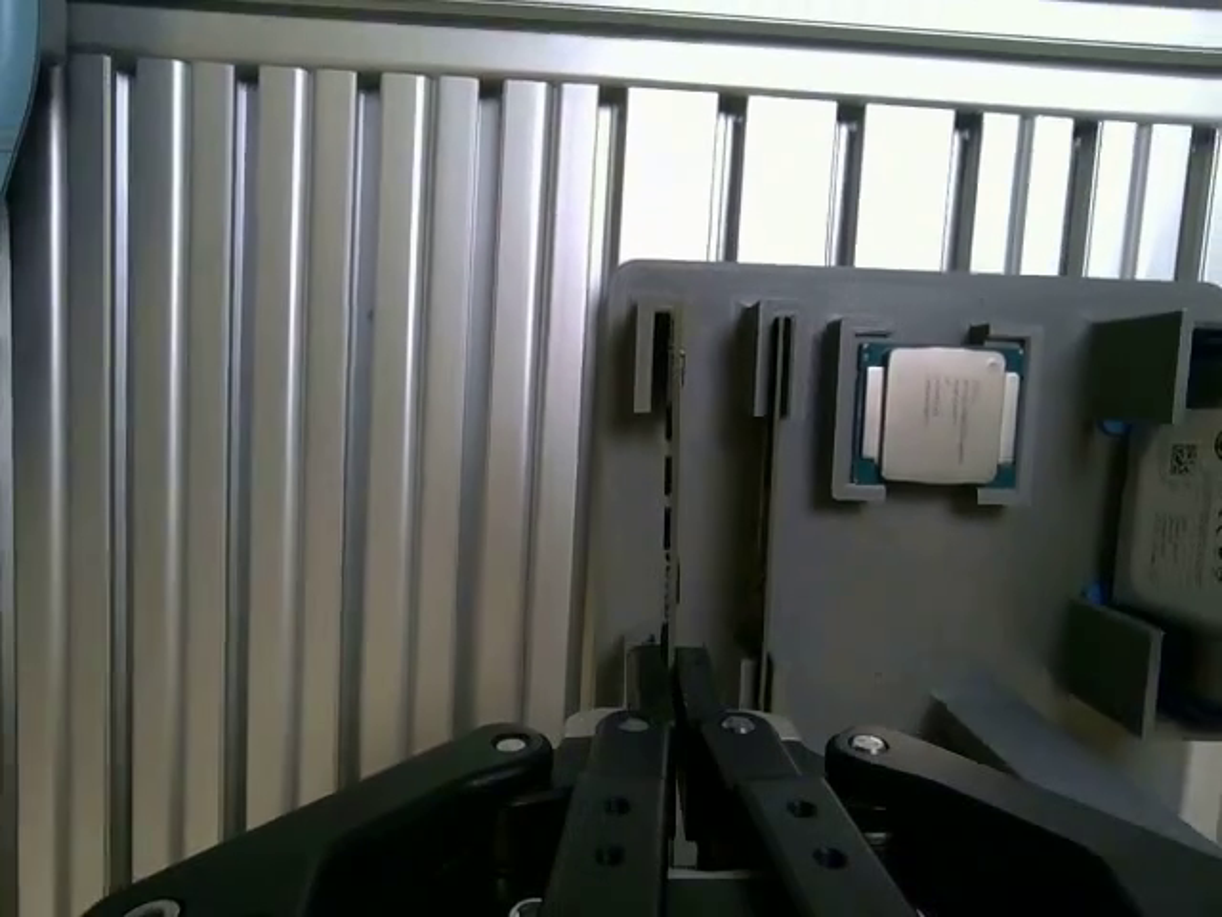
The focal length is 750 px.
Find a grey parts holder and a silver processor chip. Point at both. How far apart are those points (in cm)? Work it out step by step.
Grey parts holder: at (833, 610), depth ≈ 25.3 cm
Silver processor chip: at (944, 411), depth ≈ 23.5 cm
Gap in the image plane ≈ 7.2 cm
Depth gap = 25.3 − 23.5 = 1.8 cm
Straight-line distance = √(gap in the image plane² + depth gap²) = √(7.2² + 1.8²) = 7.4 cm
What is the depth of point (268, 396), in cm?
25.4
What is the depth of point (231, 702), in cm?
26.3
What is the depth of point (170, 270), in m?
0.25
